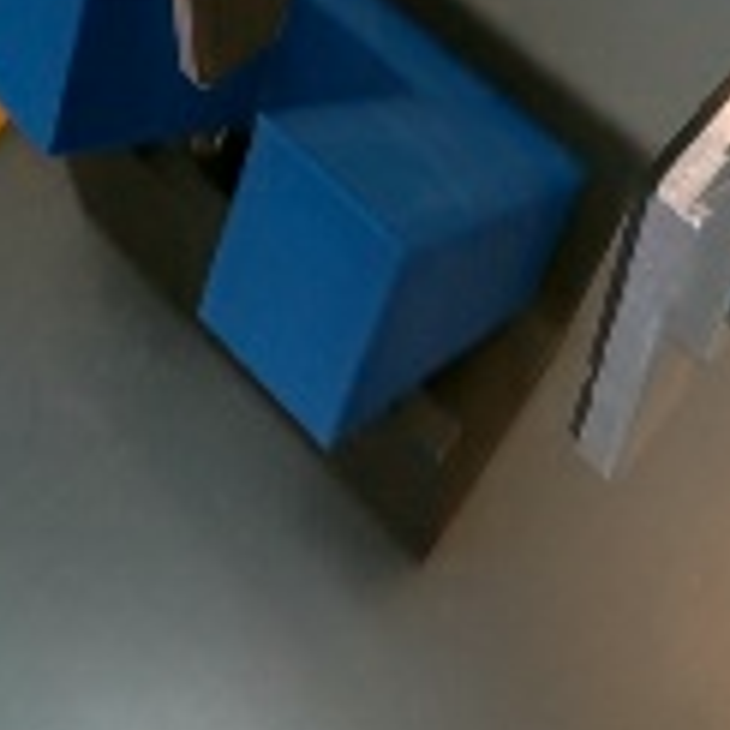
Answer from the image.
[request] If I drew a straight line from the spot at pixel (110, 314) to the spot at pixel (290, 62), how long would it be? In centimeters, please. Say it as you would aloud.
[reply] Seven centimetres.
[request] Tell me the distance from the viewpoint to the spot at pixel (559, 2). In centimeters, please. Say it as you would aloud.
[reply] Twenty-nine centimetres.
[request] What's the range from the camera to the spot at pixel (553, 80)? In centimeters, please. Say it as you would aloud.
[reply] Twenty-three centimetres.
[request] Estimate how far from the lens the spot at pixel (2, 577) is. In centimeters, please. Say it as you would aloud.
[reply] Twenty-two centimetres.
[request] distance camera the spot at pixel (547, 397)
In centimeters, please. Say it as you would aloud.
[reply] Twenty-four centimetres.
